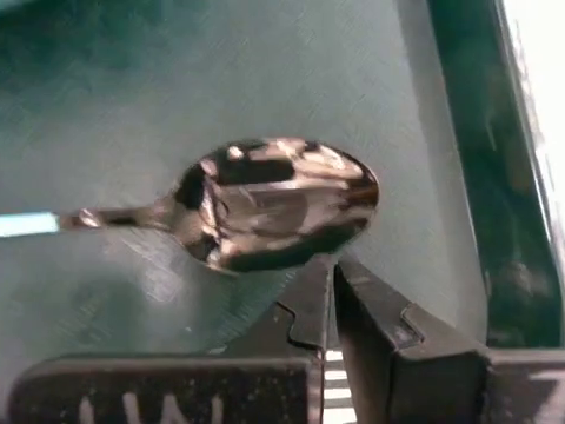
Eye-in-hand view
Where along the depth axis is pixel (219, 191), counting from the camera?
12 centimeters
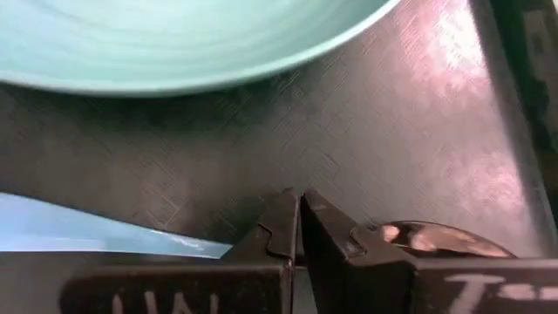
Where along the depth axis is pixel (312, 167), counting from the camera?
12 centimeters
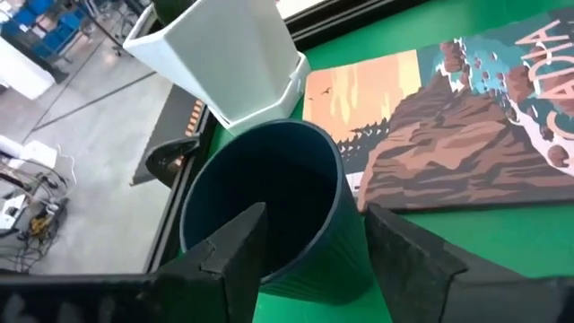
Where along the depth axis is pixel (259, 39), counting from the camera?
26 centimeters
